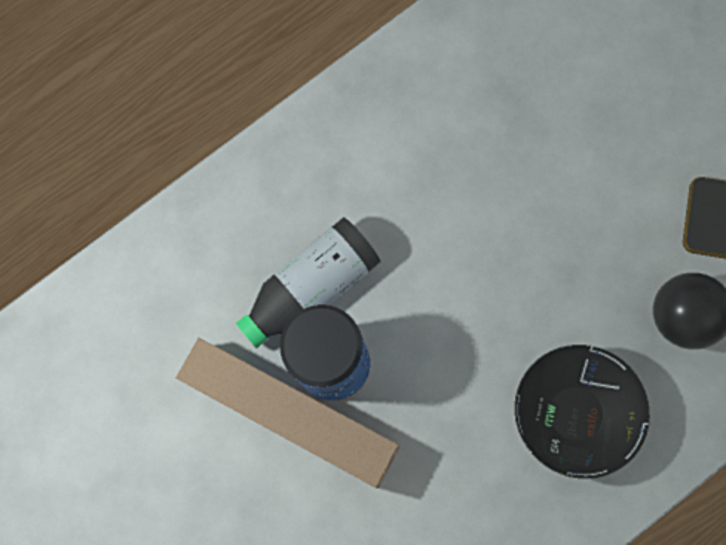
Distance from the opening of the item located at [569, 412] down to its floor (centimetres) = 3.2
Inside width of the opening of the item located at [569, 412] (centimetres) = 11.1
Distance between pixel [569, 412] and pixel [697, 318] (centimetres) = 13.7
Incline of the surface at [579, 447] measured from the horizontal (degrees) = 34
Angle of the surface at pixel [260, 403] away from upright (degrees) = 90
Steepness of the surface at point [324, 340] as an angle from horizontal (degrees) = 0
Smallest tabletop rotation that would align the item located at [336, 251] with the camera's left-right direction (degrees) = 40
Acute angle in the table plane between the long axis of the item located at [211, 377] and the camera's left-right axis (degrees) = 28
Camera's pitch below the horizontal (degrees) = 77
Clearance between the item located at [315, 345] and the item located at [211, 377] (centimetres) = 0.5
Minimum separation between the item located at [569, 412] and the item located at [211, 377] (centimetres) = 10.1
